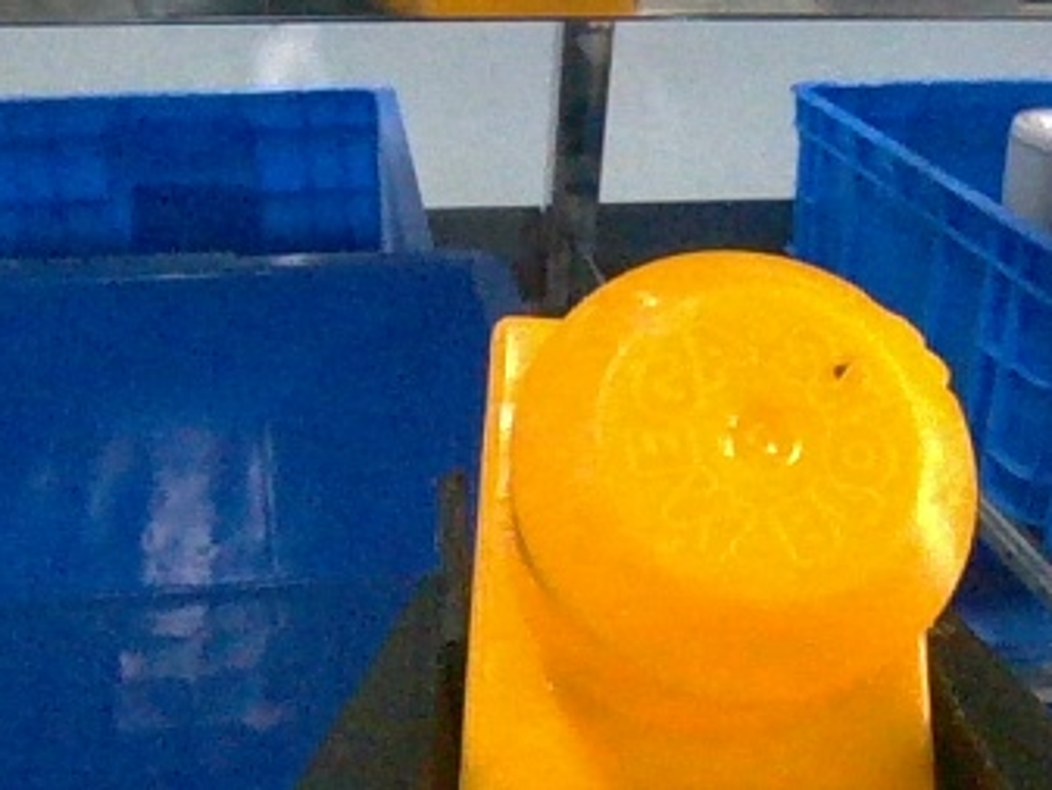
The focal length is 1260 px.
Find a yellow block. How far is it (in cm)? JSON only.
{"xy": [728, 504], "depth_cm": 6.9}
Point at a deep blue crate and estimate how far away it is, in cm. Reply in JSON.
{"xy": [223, 173], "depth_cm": 97.4}
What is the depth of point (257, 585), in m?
0.61
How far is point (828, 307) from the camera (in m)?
0.07
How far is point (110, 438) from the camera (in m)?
0.57
